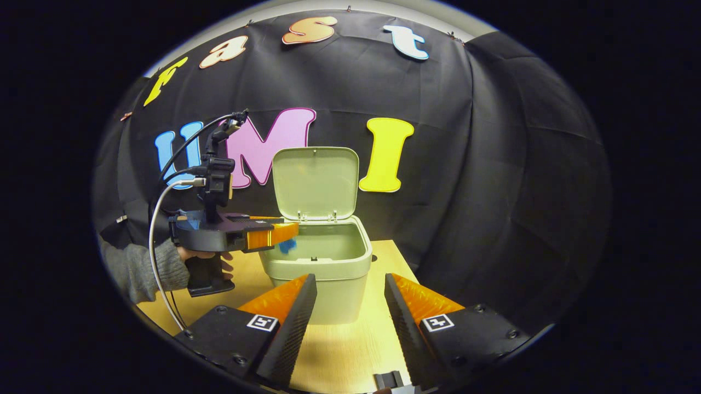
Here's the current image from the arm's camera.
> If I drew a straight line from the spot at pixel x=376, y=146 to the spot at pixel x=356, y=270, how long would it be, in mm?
447 mm
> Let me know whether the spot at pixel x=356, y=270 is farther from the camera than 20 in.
No
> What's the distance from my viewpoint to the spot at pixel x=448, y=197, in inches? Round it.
26 in
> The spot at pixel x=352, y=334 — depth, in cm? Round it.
33 cm
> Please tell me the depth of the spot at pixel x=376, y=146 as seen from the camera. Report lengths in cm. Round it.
56 cm
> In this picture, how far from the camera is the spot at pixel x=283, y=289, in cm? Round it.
11 cm
